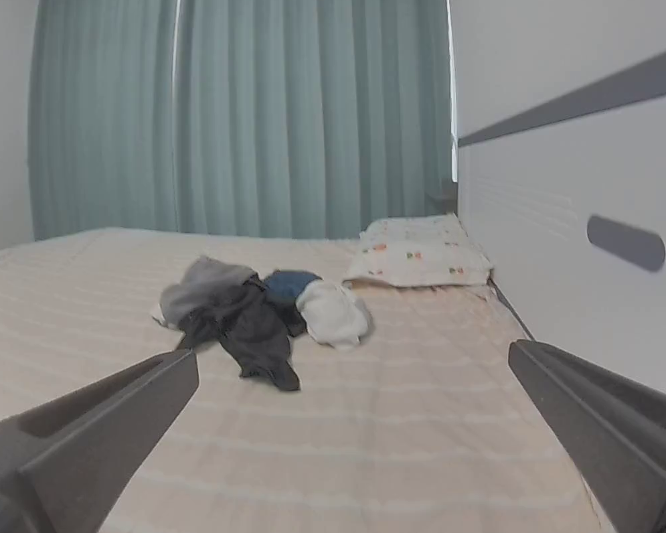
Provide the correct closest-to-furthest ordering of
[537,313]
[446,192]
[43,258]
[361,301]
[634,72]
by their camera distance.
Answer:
[634,72] < [537,313] < [361,301] < [43,258] < [446,192]

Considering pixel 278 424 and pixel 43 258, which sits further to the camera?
pixel 43 258

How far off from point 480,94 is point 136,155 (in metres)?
2.131

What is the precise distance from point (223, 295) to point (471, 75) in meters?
1.107

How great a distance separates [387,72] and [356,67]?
6.91 inches

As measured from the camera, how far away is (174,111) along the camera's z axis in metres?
1.927

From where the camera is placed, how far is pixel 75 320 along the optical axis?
0.759 metres

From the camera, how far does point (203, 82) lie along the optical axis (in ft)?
6.068

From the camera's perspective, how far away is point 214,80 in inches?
72.18

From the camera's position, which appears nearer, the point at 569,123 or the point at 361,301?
the point at 569,123

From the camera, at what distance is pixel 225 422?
49.6 centimetres

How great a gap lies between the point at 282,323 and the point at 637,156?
66.1 centimetres

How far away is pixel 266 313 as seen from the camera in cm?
72.8

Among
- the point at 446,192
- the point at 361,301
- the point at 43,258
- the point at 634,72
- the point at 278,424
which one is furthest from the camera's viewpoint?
the point at 446,192

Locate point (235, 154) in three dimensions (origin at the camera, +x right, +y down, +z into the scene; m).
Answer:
(-0.585, -0.646, 1.946)

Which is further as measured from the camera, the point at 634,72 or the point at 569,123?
the point at 569,123

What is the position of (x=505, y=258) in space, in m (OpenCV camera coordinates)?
(0.416, -0.007, 0.795)

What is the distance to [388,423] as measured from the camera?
1.614ft

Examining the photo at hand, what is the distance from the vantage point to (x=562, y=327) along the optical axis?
486 mm

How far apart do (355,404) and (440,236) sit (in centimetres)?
75.7

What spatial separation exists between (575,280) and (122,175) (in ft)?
8.388

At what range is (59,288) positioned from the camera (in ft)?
3.047

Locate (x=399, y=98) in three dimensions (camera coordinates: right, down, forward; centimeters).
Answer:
(36.9, -89.7, 171.1)
